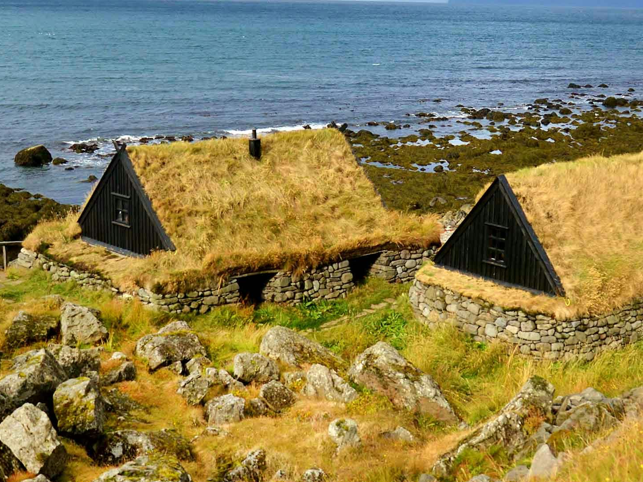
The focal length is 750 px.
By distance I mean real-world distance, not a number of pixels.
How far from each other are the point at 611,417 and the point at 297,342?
7884mm

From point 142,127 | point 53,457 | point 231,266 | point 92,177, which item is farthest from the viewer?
point 142,127

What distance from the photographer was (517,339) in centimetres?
1832

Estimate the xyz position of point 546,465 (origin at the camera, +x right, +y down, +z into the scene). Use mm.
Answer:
(2370, 2363, 8079)

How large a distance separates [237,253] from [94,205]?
5837mm

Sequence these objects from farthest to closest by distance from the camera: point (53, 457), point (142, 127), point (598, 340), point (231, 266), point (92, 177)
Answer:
point (142, 127), point (92, 177), point (231, 266), point (598, 340), point (53, 457)

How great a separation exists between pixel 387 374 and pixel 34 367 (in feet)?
20.6

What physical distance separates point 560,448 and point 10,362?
428 inches

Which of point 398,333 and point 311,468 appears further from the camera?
point 398,333

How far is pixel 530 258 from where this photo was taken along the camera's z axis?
18.6 meters

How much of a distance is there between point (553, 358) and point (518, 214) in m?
3.56

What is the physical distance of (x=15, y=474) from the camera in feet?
34.1

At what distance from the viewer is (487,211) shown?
19.6 m

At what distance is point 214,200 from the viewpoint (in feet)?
74.9

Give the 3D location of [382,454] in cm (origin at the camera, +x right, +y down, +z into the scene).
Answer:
(92, 320, 1148)

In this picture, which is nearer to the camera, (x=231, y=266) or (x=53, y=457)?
(x=53, y=457)

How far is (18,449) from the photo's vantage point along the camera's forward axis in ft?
34.4

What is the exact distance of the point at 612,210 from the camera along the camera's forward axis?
2032 cm

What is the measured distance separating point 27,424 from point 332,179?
16097mm

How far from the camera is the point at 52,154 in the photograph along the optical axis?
175 feet

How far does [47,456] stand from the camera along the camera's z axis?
10.4 metres

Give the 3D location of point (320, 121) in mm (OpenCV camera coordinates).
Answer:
(-82, -10132, 63497)

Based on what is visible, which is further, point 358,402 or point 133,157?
point 133,157
